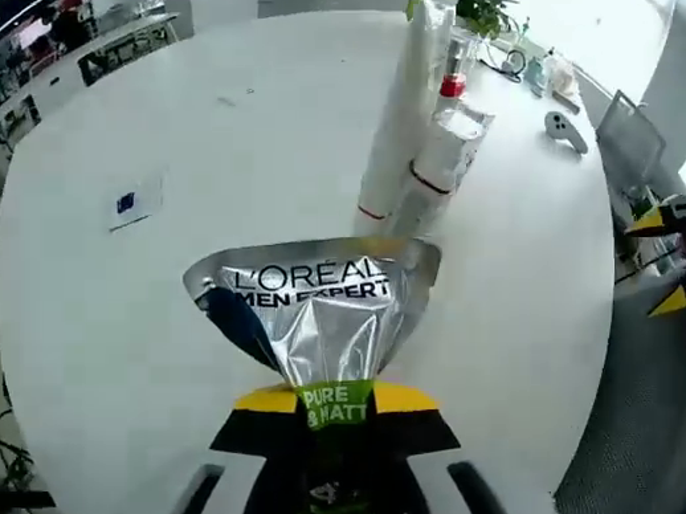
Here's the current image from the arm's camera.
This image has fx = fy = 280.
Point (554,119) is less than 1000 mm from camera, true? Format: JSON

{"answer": true}

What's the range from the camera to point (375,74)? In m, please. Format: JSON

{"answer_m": 0.434}

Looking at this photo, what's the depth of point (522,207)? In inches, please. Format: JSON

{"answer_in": 11.5}

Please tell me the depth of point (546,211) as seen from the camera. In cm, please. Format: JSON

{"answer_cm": 29.9}

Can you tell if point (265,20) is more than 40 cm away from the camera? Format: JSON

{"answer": true}

